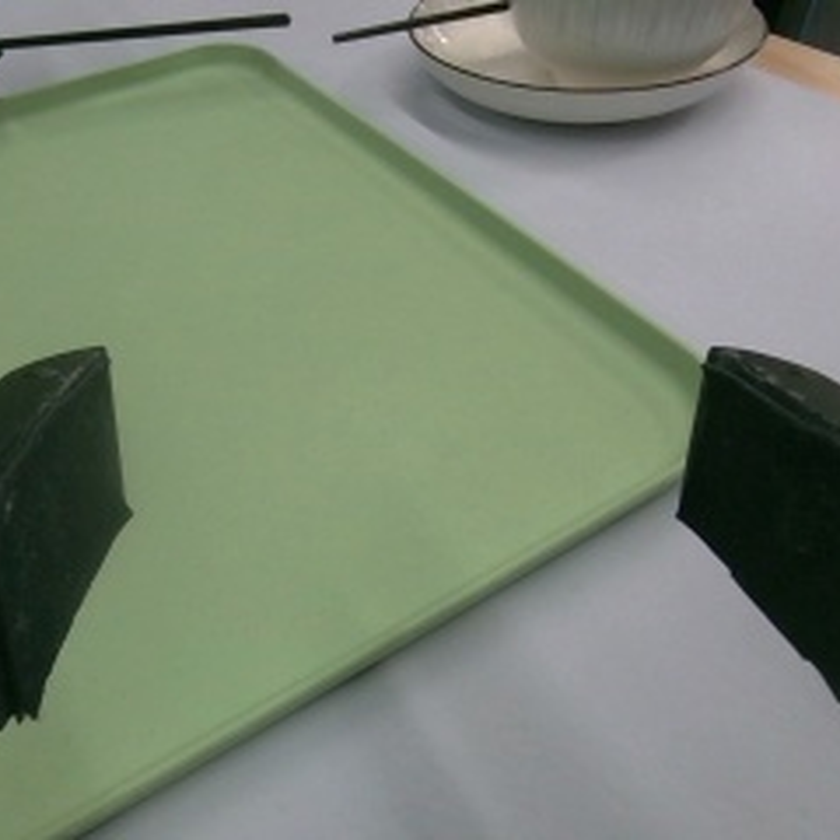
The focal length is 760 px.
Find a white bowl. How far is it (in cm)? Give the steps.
Pixel: (635, 36)
Endpoints: (523, 36), (726, 36)
Size in the image = 726 - 523 = 203 px
Actual size ≈ 9.1 cm
Distance from the camera = focal length * actual size / size in the image = 760 * 9.1 / 203 = 34.1 cm
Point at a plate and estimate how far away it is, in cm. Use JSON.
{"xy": [547, 99], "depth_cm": 34.8}
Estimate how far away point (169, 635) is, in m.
0.197
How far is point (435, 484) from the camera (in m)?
0.225
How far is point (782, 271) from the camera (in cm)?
29.0
